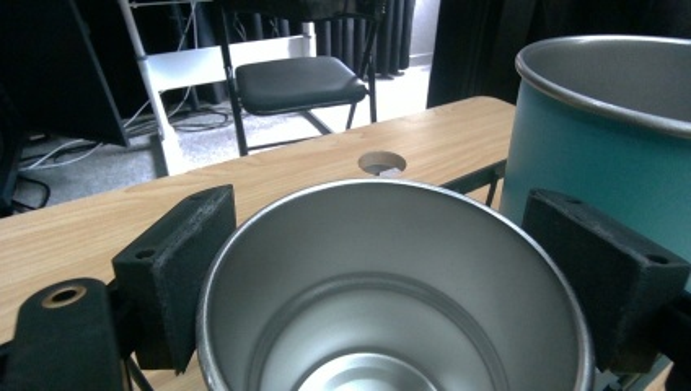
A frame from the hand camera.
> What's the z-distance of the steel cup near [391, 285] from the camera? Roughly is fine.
roughly 103 mm
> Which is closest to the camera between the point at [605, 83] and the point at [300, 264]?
the point at [300, 264]
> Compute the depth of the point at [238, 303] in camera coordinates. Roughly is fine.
roughly 79 mm
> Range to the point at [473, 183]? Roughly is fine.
roughly 182 mm
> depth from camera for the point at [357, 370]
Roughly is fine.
roughly 106 mm
